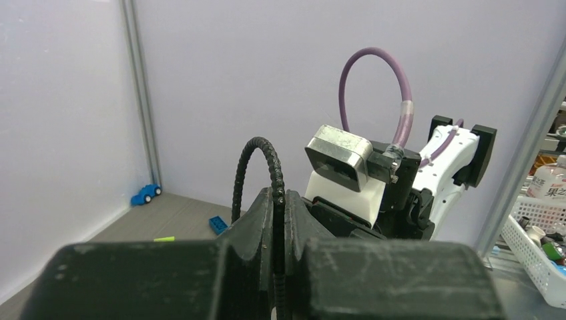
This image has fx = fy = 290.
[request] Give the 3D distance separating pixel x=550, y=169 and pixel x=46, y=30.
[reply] It comes to 1337 millimetres.
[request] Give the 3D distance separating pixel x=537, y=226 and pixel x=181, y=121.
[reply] It comes to 1115 millimetres.
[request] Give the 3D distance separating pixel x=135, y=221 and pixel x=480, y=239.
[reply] It comes to 958 millimetres.
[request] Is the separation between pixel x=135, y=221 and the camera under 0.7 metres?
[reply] no
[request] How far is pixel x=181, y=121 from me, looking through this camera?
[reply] I'd estimate 888 millimetres.
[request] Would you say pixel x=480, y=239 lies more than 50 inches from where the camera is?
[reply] no
